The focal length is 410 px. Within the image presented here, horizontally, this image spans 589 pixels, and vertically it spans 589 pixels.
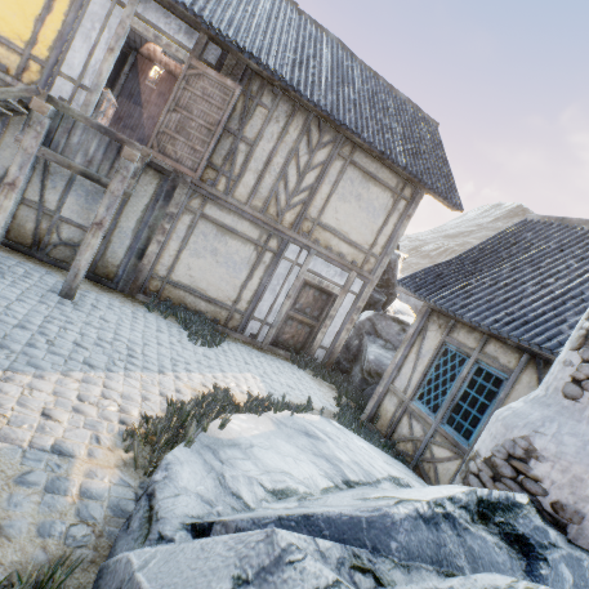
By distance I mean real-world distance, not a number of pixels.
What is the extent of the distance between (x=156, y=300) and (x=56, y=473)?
21.6 feet

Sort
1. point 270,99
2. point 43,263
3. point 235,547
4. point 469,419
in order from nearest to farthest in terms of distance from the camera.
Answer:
point 235,547, point 469,419, point 43,263, point 270,99

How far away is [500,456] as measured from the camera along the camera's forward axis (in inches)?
175

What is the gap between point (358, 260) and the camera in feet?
37.3

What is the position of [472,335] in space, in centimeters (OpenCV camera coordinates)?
(323, 75, 738)

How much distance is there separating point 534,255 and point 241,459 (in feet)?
23.5

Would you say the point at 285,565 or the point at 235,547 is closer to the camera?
the point at 285,565

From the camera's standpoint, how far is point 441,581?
224cm

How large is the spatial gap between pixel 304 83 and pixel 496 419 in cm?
825

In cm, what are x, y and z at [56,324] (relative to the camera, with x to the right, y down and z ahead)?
(-361, 45, 635)

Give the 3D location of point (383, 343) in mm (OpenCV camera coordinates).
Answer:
(2619, 1432, 11974)

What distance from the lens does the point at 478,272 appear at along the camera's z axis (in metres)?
8.40

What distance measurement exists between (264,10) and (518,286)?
884cm

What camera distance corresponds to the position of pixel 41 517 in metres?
3.09

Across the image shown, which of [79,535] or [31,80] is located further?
[31,80]

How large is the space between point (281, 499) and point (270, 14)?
11105mm

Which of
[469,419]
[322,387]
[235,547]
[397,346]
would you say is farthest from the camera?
[397,346]

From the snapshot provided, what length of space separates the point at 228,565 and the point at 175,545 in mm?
690

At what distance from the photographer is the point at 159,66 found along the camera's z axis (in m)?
11.1

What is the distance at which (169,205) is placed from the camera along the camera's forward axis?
9.48 metres

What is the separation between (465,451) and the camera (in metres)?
6.51

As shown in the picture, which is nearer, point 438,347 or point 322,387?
point 438,347

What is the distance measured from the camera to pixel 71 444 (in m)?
4.00
